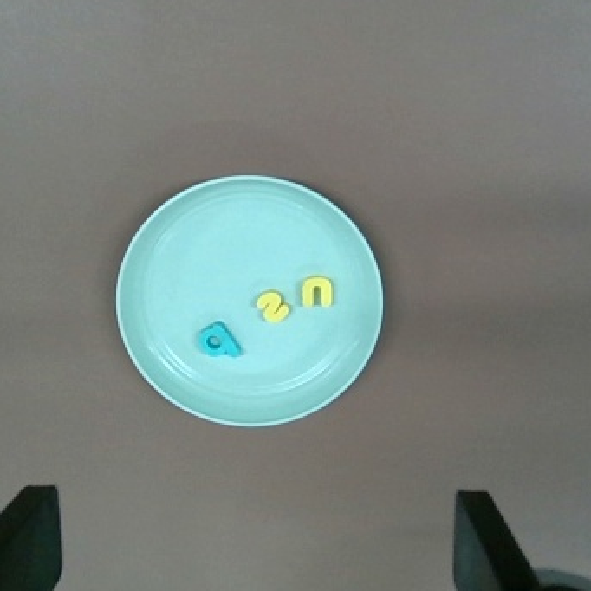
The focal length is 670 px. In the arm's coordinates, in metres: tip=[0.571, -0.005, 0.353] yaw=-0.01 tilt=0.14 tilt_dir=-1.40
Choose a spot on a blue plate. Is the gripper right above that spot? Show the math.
Blue plate: pixel (252, 293)
Spot straight below the gripper: (275, 224)
Gap right in the image ≈ -0.019 m
Gap up in the image ≈ -0.054 m
Image right, in the arm's axes = (cos(yaw), sin(yaw)) = (cos(-0.01), sin(-0.01)) = (1.000, -0.010)
Image up, in the arm's axes = (-sin(yaw), cos(yaw)) = (0.010, 1.000)
Move = gap right × image right + gap up × image up = -0.019 × (1.000, -0.010) + (-0.054) × (0.010, 1.000) = (-0.020, -0.054) m
Goal = tip + move = (0.571, -0.005) + (-0.020, -0.054) = (0.551, -0.059) m
Length of the move = √((-0.020)² + (-0.054)²) = 0.058 m
Lined up (within 0.02 m)? 0.058 ≥ 0.02, so no
